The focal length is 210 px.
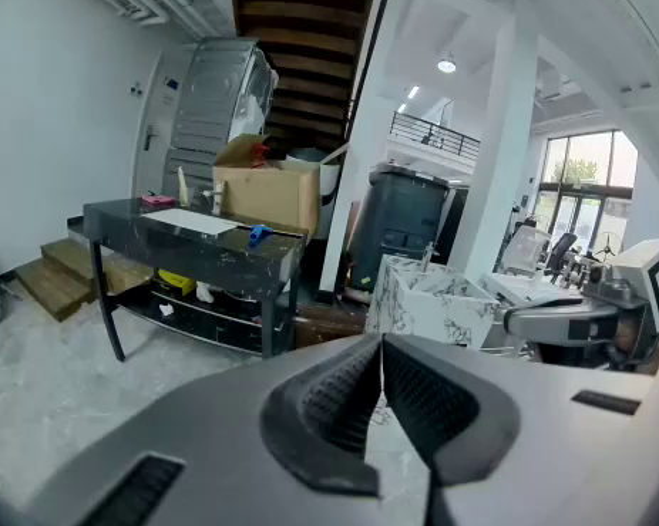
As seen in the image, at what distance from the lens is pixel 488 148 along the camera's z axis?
965 millimetres

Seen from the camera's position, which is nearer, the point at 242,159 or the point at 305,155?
the point at 242,159

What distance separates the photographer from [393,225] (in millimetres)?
1370

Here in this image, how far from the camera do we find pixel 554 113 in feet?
10.331

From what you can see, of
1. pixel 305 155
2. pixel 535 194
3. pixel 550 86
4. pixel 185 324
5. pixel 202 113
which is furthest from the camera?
pixel 535 194

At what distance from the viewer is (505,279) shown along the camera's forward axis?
106.3 cm

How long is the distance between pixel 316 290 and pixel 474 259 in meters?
1.054

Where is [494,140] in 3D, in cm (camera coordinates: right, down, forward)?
(96.5, -72.2, 90.2)

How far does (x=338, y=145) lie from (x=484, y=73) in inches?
210.81

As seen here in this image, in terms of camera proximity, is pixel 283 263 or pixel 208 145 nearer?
pixel 283 263

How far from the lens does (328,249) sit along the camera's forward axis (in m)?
1.390

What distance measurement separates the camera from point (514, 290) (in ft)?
2.975

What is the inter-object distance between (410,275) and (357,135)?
86.8 centimetres

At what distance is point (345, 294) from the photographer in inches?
61.93

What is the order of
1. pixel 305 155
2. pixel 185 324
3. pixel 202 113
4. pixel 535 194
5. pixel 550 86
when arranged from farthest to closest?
pixel 535 194, pixel 550 86, pixel 305 155, pixel 202 113, pixel 185 324

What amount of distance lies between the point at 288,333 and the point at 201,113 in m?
1.499

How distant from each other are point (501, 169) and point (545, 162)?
24.983 ft

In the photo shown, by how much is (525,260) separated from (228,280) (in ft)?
8.669

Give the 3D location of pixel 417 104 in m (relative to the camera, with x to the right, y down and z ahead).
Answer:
(2.359, -4.498, 4.709)

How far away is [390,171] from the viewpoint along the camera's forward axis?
4.126 ft

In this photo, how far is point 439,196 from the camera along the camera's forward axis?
51.39 inches

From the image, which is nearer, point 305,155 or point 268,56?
point 268,56

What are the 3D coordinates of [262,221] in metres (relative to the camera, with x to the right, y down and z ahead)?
(-0.354, -0.213, 1.119)
